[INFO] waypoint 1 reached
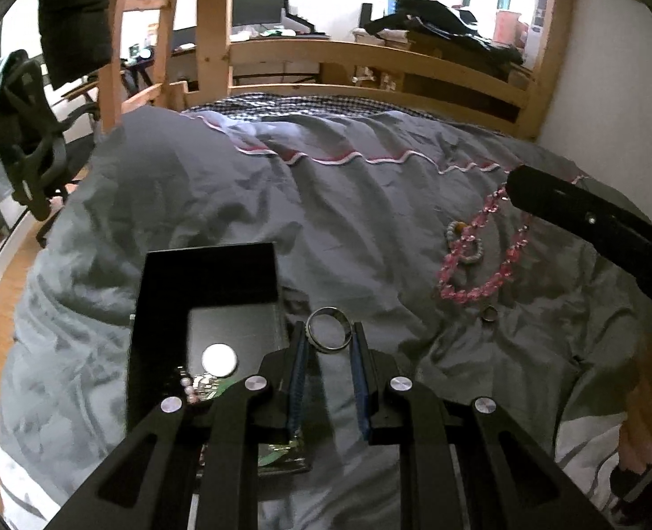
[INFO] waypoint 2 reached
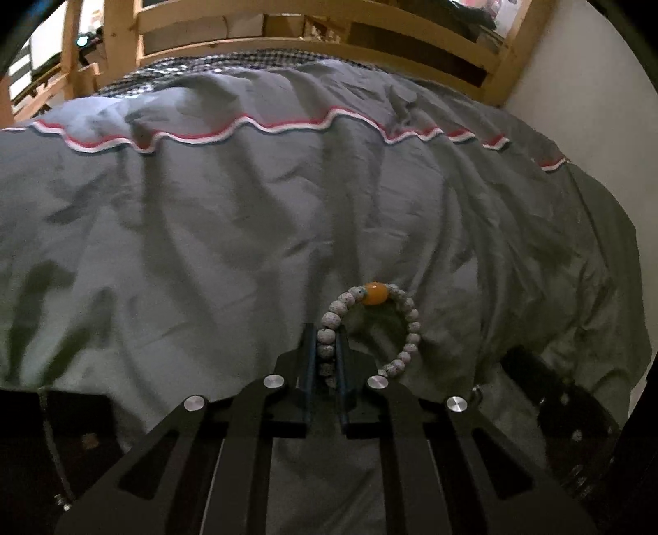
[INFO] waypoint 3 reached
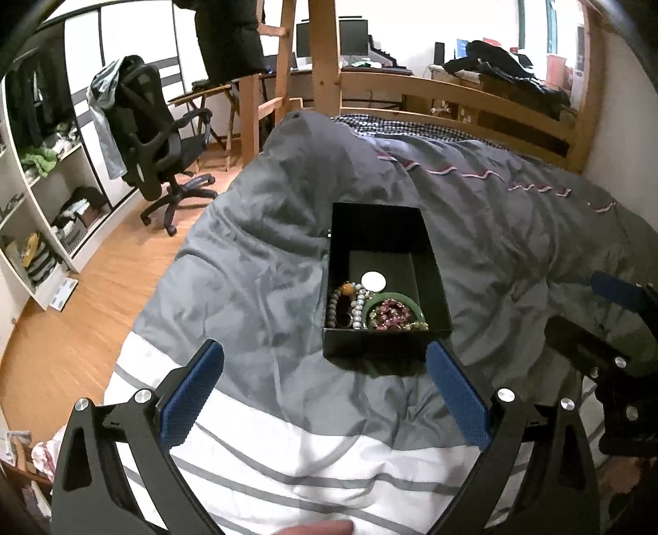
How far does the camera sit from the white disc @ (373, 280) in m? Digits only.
0.309
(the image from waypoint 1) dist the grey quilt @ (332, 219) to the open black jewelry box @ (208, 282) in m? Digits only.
0.157
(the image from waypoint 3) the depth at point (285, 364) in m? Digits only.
0.236
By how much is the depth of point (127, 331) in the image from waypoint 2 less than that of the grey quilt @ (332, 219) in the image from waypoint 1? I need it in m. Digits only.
0.207
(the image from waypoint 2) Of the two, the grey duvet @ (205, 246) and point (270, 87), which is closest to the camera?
grey duvet @ (205, 246)
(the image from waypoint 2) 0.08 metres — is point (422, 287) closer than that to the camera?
No.
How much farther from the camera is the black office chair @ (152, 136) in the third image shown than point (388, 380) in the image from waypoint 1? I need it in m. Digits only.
0.852
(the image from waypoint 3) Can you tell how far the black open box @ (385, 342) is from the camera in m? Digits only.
0.218
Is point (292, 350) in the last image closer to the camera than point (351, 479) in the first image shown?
No.
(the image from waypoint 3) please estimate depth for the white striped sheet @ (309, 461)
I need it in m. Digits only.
0.156
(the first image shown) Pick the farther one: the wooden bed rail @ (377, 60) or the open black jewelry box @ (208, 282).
wooden bed rail
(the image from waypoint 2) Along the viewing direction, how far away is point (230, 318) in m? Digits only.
0.126
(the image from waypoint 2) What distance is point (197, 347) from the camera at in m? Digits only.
0.120
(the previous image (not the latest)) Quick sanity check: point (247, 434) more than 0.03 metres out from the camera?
Yes.
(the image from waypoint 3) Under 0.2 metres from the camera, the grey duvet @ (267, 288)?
No.
